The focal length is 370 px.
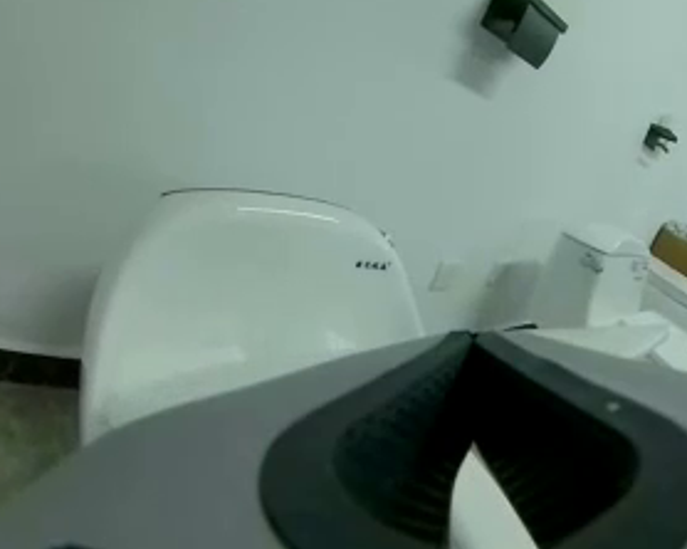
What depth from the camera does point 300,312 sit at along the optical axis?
1.682 feet

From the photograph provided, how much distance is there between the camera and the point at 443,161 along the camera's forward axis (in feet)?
2.72

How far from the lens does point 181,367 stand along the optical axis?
434 mm

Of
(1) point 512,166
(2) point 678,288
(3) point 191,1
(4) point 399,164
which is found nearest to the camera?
(3) point 191,1

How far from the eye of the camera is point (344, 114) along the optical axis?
68.0 centimetres

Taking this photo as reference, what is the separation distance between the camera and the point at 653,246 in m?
1.77

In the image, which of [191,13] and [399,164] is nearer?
[191,13]

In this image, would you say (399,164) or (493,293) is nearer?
(399,164)

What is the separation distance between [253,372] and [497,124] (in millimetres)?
763

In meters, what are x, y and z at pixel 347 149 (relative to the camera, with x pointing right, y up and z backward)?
(0.000, 0.243, -0.728)

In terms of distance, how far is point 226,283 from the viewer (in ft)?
1.48

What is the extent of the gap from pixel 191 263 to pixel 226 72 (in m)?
0.34

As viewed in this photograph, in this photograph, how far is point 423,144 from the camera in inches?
30.85

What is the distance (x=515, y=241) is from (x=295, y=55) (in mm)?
880

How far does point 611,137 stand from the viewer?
41.01 inches

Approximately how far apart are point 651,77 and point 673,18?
0.28 meters

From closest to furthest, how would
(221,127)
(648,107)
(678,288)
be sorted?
1. (221,127)
2. (648,107)
3. (678,288)

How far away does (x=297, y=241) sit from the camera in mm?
471

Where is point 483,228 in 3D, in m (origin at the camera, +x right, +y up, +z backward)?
(0.392, 0.119, -1.020)

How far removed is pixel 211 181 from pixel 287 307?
1.028ft

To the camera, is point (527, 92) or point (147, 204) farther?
point (527, 92)

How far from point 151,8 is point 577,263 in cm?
110.4

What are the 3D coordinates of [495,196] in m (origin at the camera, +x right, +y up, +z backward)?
(0.415, 0.205, -0.967)
